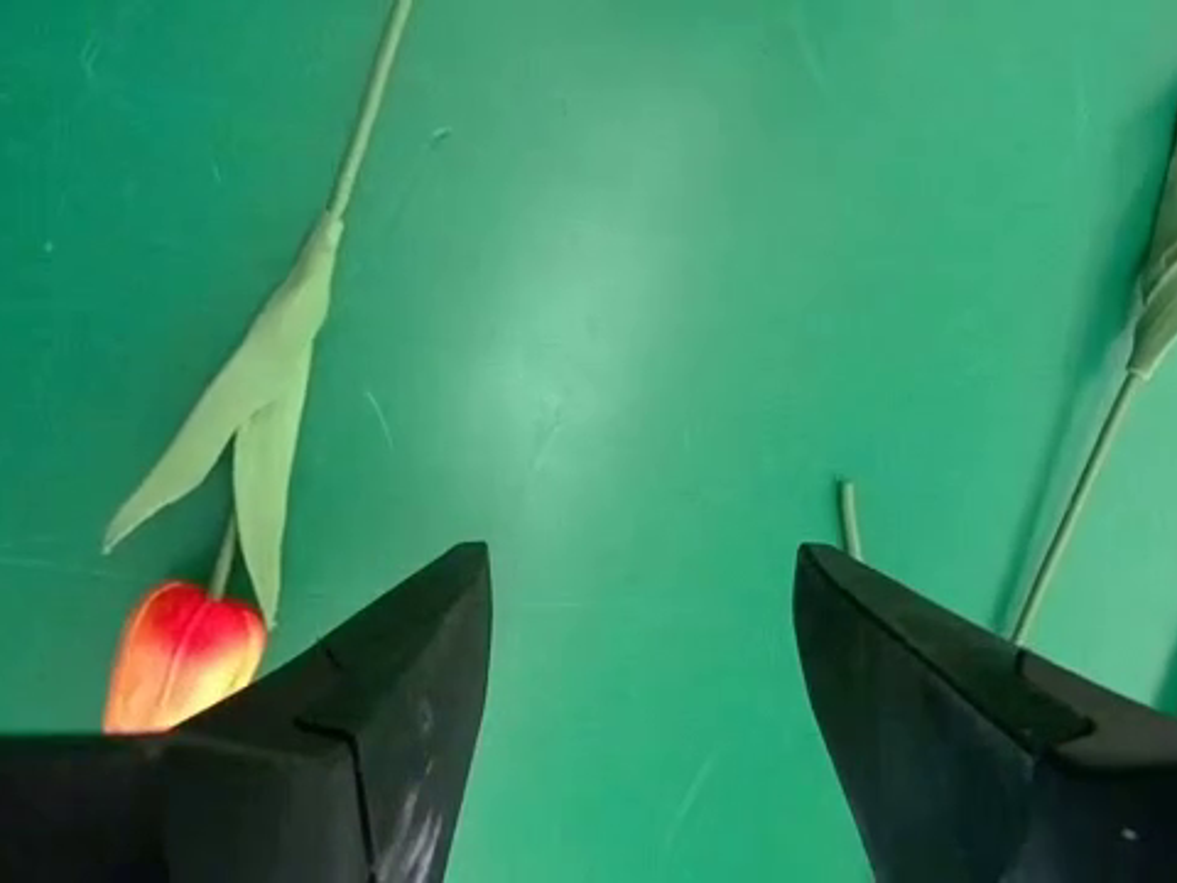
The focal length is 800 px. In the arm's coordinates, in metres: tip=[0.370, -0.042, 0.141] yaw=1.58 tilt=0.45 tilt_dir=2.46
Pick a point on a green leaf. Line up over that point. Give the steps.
Green leaf: pixel (1175, 236)
Going straight down, the gripper lands at: (474, 496)
Error right in the image ≈ 0.269 m
Error up in the image ≈ 0.095 m
Image right, in the arm's axes = (cos(yaw), sin(yaw)) = (cos(1.58), sin(1.58)) = (-0.009, 1.000)
Image up, in the arm's axes = (-sin(yaw), cos(yaw)) = (-1.000, -0.009)
Move = error right × image right + error up × image up = 0.269 × (-0.009, 1.000) + 0.095 × (-1.000, -0.009) = (-0.097, 0.268) m
Goal = tip + move = (0.370, -0.042) + (-0.097, 0.268) = (0.273, 0.226) m
Length of the move = √((-0.097)² + 0.268²) = 0.285 m
Already lined up (within 0.02 m)? 0.285 ≥ 0.02, so no
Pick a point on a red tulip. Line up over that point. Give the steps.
Red tulip: pixel (194, 638)
Going straight down, the gripper lands at: (474, 496)
Error right in the image ≈ -0.075 m
Error up in the image ≈ -0.032 m
Image right, in the arm's axes = (cos(yaw), sin(yaw)) = (cos(1.58), sin(1.58)) = (-0.009, 1.000)
Image up, in the arm's axes = (-sin(yaw), cos(yaw)) = (-1.000, -0.009)
Move = error right × image right + error up × image up = -0.075 × (-0.009, 1.000) + (-0.032) × (-1.000, -0.009) = (0.033, -0.075) m
Goal = tip + move = (0.370, -0.042) + (0.033, -0.075) = (0.403, -0.117) m
Length of the move = √(0.033² + (-0.075)²) = 0.082 m
Already lined up (within 0.02 m)? 0.082 ≥ 0.02, so no
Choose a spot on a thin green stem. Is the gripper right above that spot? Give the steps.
Thin green stem: pixel (1131, 378)
Going straight down, the gripper lands at: (474, 496)
Error right in the image ≈ 0.250 m
Error up in the image ≈ 0.040 m
Image right, in the arm's axes = (cos(yaw), sin(yaw)) = (cos(1.58), sin(1.58)) = (-0.009, 1.000)
Image up, in the arm's axes = (-sin(yaw), cos(yaw)) = (-1.000, -0.009)
Move = error right × image right + error up × image up = 0.250 × (-0.009, 1.000) + 0.040 × (-1.000, -0.009) = (-0.042, 0.250) m
Goal = tip + move = (0.370, -0.042) + (-0.042, 0.250) = (0.328, 0.208) m
Length of the move = √((-0.042)² + 0.250²) = 0.254 m
Lined up (within 0.02 m)? 0.254 ≥ 0.02, so no
